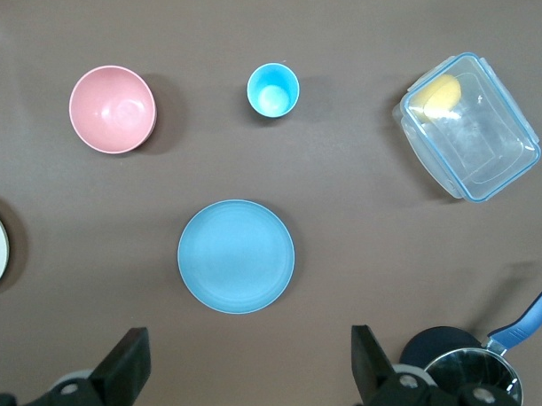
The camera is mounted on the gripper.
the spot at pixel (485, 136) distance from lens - 542 mm
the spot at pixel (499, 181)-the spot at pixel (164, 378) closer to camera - the spot at pixel (499, 181)
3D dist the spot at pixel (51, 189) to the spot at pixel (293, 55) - 475 mm
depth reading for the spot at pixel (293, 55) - 566 mm
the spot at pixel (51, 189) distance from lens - 599 mm
